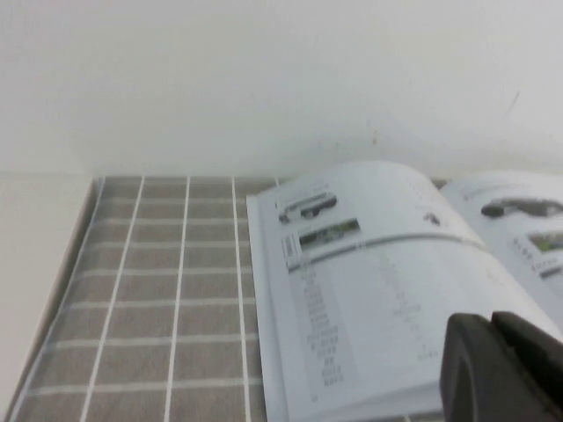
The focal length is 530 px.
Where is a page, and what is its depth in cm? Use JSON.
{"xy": [370, 258], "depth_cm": 43.3}
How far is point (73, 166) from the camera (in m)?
0.588
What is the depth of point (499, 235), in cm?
48.9
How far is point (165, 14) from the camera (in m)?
0.493
